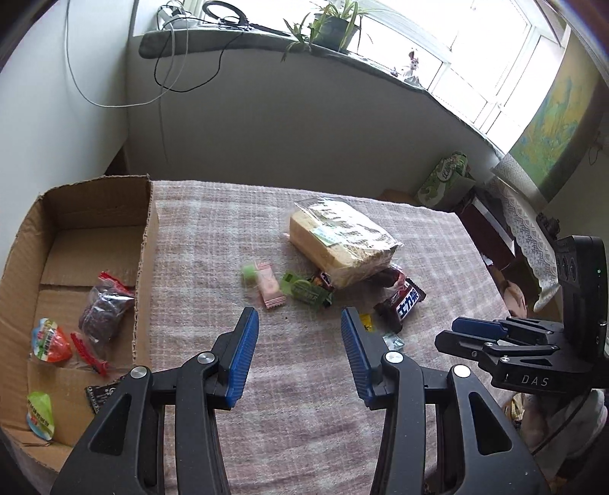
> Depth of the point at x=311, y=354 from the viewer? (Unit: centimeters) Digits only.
20.1
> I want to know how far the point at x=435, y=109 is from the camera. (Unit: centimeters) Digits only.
59.3
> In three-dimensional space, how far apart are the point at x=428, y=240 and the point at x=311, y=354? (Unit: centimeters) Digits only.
29.1
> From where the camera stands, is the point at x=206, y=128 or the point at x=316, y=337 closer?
point at x=316, y=337
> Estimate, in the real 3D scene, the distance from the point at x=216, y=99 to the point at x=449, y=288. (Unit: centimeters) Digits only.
66.2
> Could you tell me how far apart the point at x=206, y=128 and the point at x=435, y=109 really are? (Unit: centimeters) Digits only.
74.0
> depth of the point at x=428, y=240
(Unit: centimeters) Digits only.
36.3
